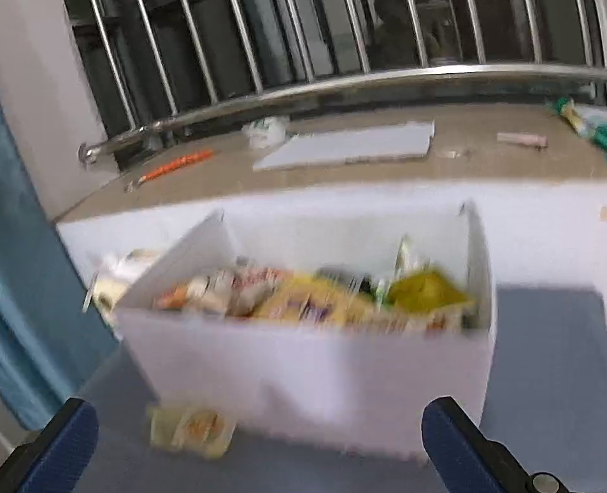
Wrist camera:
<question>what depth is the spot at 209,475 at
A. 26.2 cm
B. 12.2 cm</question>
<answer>A</answer>
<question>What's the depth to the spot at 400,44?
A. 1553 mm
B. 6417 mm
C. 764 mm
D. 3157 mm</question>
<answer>C</answer>
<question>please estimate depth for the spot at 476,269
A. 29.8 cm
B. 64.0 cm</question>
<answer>A</answer>
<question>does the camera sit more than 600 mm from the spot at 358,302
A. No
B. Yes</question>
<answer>A</answer>
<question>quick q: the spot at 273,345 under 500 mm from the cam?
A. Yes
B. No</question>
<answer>A</answer>
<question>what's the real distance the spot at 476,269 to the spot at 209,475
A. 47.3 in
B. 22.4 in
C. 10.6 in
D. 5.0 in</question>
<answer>C</answer>
